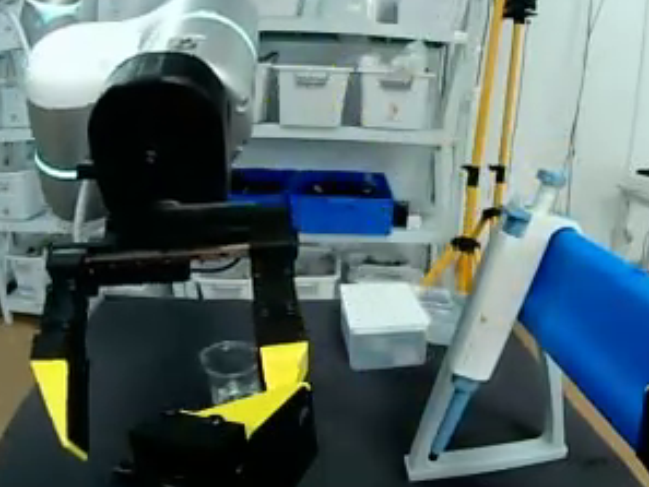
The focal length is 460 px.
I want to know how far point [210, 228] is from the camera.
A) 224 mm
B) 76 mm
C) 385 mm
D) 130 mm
A

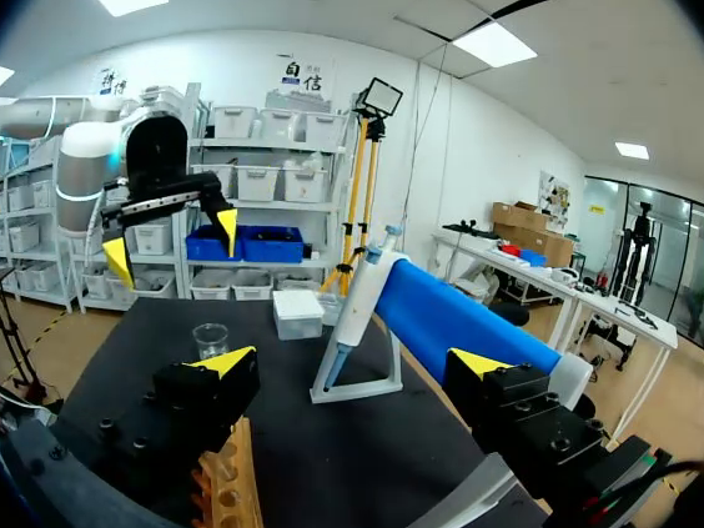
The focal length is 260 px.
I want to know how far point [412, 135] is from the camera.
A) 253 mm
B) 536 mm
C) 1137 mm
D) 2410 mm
D

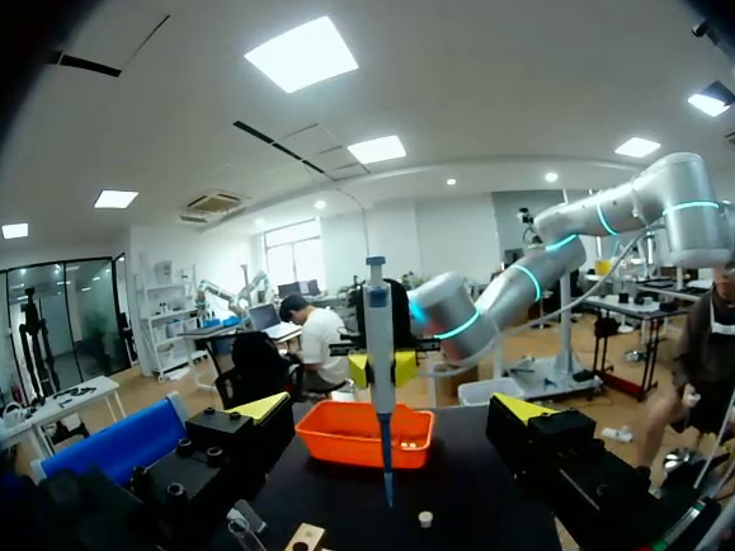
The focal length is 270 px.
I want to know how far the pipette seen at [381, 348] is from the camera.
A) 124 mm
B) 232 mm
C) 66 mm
B

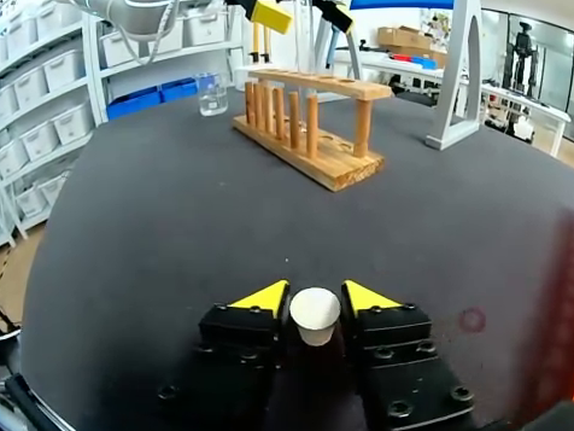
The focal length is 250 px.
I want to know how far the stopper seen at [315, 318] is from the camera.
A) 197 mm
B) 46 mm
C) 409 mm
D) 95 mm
D

